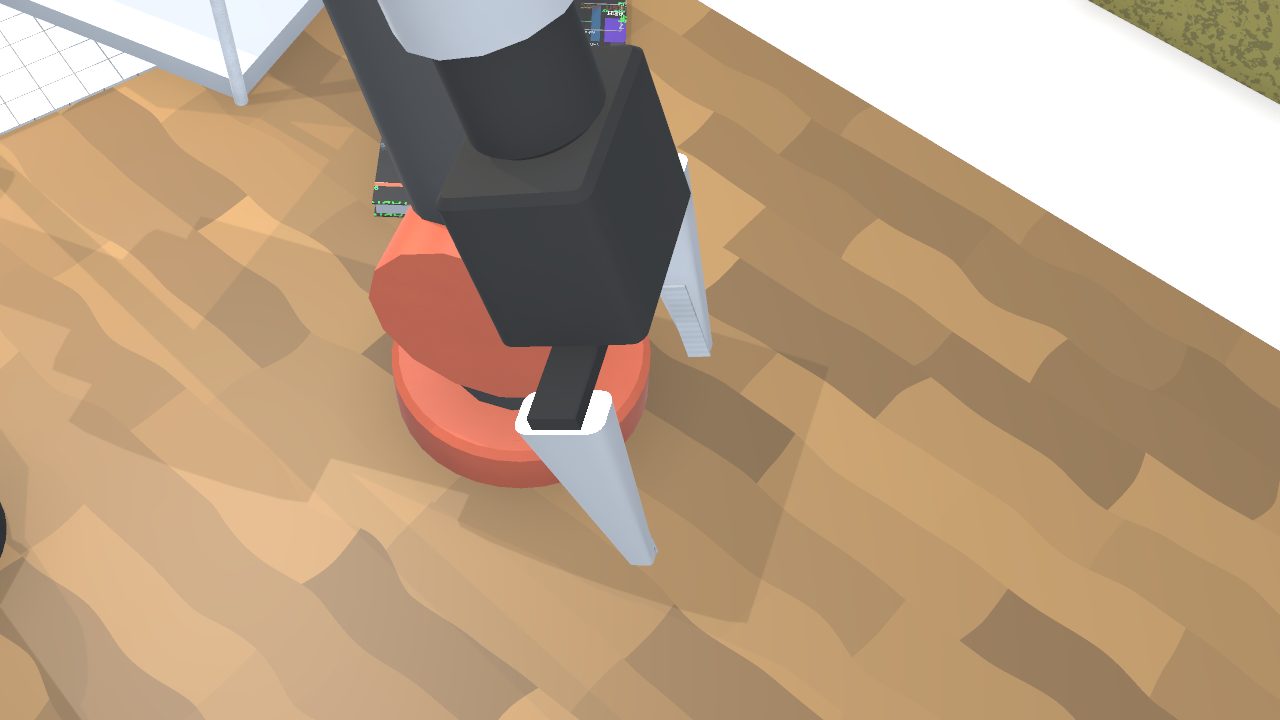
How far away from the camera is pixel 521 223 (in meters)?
0.419

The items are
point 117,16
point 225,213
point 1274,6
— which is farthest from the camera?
point 1274,6

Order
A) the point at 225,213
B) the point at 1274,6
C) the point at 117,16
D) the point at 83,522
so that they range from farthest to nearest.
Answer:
the point at 1274,6
the point at 117,16
the point at 225,213
the point at 83,522

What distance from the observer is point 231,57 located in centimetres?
94.6

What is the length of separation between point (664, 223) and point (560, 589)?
375 mm

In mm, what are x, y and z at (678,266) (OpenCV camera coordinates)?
(13, -32, 530)

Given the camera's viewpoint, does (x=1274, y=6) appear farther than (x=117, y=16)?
Yes

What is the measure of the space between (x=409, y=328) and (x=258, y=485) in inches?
5.60

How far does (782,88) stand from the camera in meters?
1.006

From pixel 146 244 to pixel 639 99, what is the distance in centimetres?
55.2

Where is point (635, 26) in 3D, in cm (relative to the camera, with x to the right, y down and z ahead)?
(-0.3, -22.0, 103.3)

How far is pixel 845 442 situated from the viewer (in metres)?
0.855

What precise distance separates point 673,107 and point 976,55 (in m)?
1.023

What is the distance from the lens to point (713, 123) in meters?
0.986

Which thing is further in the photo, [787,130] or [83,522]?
[787,130]

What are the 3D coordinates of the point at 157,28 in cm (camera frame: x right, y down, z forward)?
(-30.5, -21.0, 99.2)

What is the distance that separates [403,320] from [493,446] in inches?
3.64

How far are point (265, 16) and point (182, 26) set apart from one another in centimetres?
5.2

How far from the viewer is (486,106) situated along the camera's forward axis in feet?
1.339

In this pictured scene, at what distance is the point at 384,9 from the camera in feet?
1.299

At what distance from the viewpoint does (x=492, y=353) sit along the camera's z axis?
746 mm

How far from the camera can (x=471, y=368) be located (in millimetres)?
763
